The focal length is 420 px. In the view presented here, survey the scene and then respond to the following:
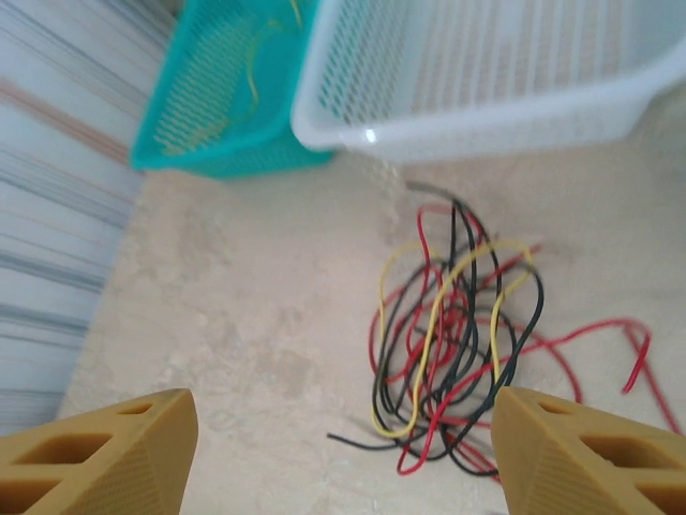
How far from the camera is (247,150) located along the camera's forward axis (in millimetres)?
381

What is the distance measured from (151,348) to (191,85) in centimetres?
34.2

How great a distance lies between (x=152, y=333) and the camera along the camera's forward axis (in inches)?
21.16

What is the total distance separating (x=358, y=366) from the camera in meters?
0.35

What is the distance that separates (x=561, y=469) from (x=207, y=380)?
17.20 inches

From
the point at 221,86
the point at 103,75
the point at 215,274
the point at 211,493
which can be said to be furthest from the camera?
the point at 103,75

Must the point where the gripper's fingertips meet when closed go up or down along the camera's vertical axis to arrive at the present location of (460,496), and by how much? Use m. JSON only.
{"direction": "down", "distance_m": 0.127}

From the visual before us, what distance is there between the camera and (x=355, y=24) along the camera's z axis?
386 millimetres

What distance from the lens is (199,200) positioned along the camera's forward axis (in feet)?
1.90

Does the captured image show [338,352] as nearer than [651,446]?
No

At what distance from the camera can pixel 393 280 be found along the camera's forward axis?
36.3cm

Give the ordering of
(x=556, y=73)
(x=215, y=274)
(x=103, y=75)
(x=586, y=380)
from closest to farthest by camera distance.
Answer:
(x=586, y=380) → (x=556, y=73) → (x=215, y=274) → (x=103, y=75)

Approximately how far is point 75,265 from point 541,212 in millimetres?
688

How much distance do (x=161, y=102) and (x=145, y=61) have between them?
1.020 feet

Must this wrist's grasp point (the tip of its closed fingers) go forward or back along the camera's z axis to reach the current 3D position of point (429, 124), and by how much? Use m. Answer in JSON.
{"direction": "forward", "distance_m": 0.169}

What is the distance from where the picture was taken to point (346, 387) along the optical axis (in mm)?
354

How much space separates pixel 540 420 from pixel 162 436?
0.228 ft

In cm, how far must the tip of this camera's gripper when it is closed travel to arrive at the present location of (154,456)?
3.9

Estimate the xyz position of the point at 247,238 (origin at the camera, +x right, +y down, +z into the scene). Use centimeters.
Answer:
(-10.9, -1.9, 49.4)

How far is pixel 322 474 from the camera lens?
341 millimetres

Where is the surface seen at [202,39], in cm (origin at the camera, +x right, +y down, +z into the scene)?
(-18.6, -28.9, 56.2)

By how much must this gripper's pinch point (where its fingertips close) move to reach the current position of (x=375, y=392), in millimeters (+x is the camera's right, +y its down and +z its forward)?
(26, 71, 229)

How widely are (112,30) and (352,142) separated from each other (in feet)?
2.11

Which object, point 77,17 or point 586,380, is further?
point 77,17

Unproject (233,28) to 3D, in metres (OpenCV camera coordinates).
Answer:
(-0.153, -0.322, 0.596)

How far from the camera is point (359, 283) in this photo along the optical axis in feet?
1.25

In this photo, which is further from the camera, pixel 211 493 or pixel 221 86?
pixel 221 86
